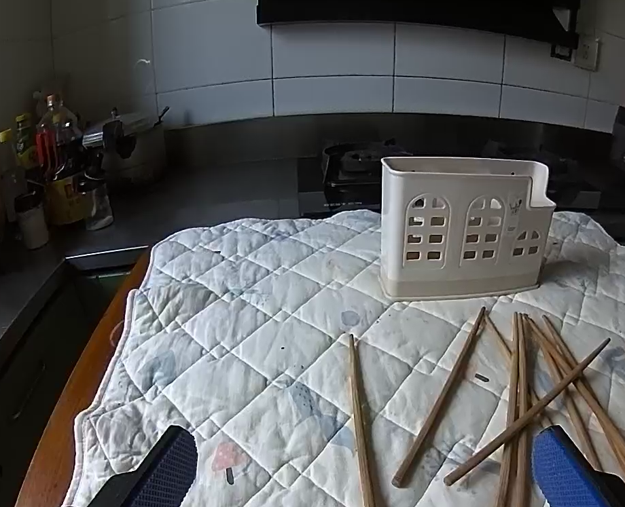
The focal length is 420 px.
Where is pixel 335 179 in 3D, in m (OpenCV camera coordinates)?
(0.048, -0.160, 0.892)

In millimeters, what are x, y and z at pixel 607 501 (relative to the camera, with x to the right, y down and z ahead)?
(60, 50, 58)

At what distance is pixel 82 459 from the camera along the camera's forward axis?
0.27 meters

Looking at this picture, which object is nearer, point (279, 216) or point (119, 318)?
point (119, 318)

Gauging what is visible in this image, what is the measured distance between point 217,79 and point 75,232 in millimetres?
565

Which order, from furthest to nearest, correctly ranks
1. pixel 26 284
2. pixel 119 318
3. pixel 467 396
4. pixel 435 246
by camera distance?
pixel 26 284
pixel 119 318
pixel 435 246
pixel 467 396

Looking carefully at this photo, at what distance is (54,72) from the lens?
3.288 ft

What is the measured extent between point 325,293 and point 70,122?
28.59 inches

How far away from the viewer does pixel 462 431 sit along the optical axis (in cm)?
28.1

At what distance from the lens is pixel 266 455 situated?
277mm

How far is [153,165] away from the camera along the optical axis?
3.267ft

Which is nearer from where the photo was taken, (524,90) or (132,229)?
(132,229)

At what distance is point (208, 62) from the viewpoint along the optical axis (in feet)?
3.46

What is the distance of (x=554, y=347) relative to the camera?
1.149ft

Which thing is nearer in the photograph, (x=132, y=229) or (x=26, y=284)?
(x=26, y=284)

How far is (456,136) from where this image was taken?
114.8 cm

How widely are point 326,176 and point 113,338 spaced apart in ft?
1.89

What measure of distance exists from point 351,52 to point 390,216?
2.723 ft

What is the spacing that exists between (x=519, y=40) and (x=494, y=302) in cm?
101.0

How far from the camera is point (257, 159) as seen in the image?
115.6 cm

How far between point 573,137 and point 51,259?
145.7 cm

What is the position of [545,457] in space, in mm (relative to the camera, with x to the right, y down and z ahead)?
(63, 54, 90)

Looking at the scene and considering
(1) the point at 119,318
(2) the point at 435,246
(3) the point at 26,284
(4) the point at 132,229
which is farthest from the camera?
(4) the point at 132,229
